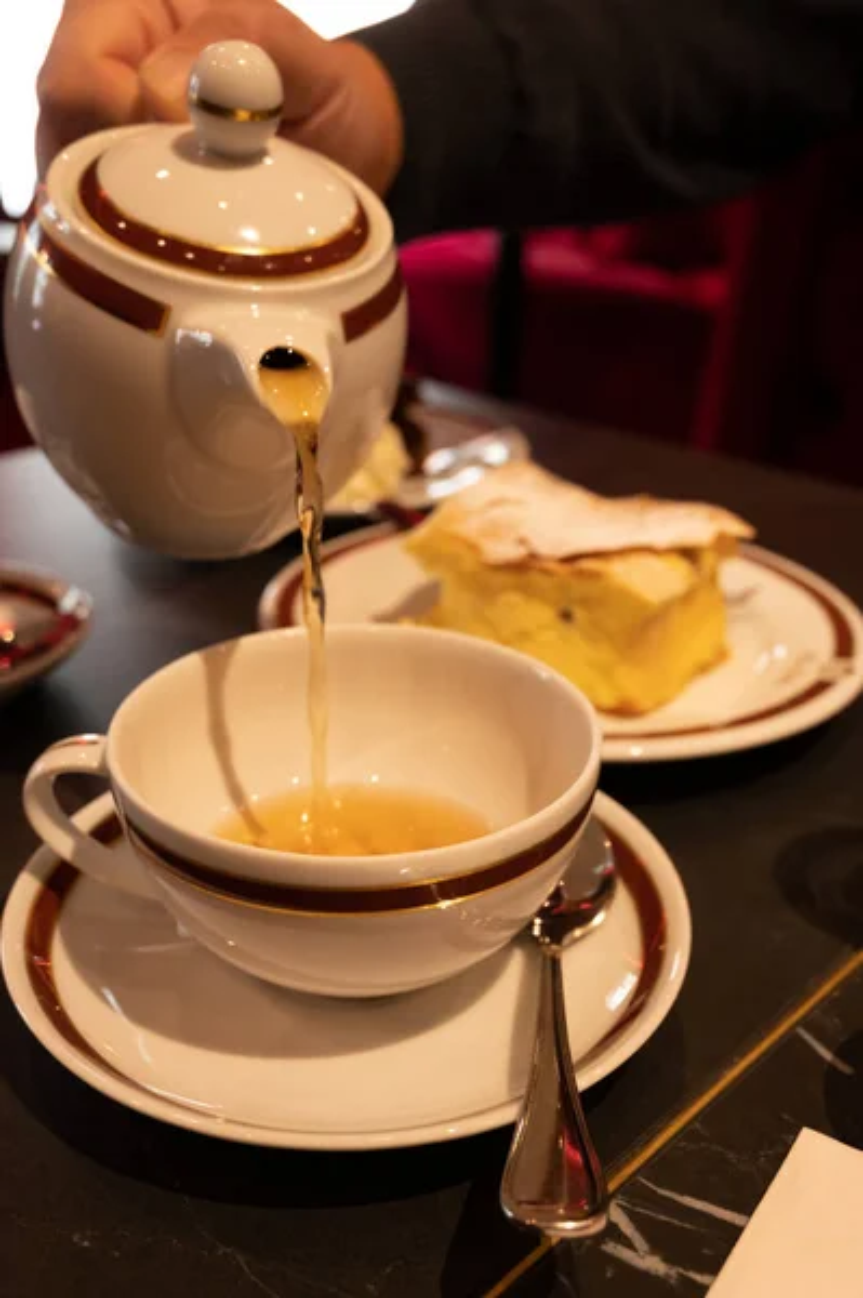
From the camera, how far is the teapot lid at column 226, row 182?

42.2 centimetres.

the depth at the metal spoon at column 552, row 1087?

36.4 centimetres.

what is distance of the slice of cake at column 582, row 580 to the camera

55.2 centimetres.

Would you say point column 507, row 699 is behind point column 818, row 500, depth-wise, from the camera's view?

Nope.

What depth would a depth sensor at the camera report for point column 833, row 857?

47.6 centimetres.

